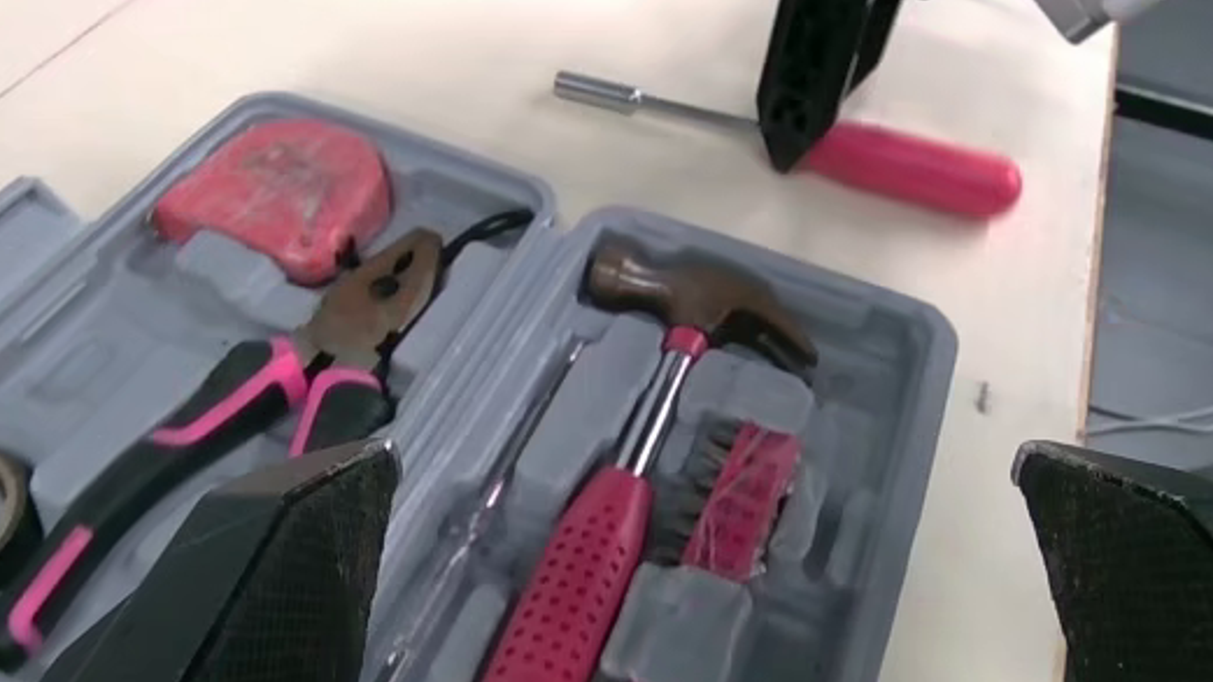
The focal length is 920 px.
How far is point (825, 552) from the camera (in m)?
0.23
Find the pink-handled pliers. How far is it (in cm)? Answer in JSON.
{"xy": [247, 410], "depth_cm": 23.6}
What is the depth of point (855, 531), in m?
0.23
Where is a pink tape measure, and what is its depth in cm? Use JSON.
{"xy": [275, 185], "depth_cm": 28.1}
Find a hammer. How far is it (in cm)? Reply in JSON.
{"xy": [620, 515], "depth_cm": 22.5}
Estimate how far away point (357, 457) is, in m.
0.09
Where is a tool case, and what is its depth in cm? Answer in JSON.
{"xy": [895, 422], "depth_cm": 25.8}
